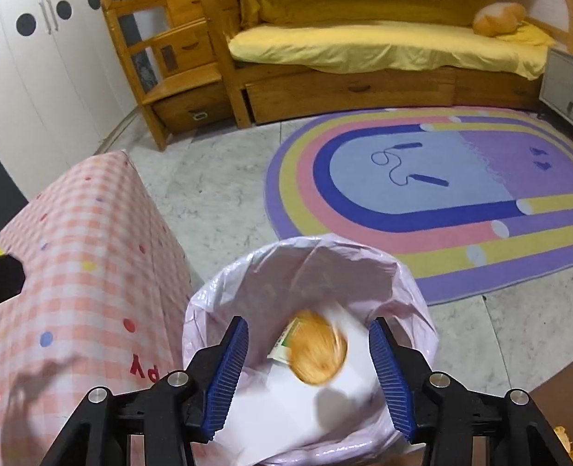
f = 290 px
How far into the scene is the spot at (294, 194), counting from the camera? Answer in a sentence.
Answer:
The spot at (294, 194) sits 0.849 m from the camera.
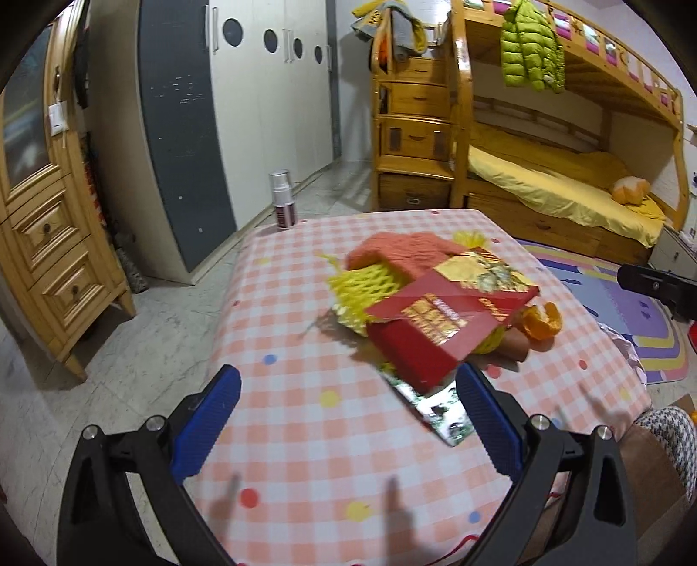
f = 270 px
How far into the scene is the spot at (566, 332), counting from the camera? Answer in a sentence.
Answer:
The spot at (566, 332) sits 0.226 m from the camera.
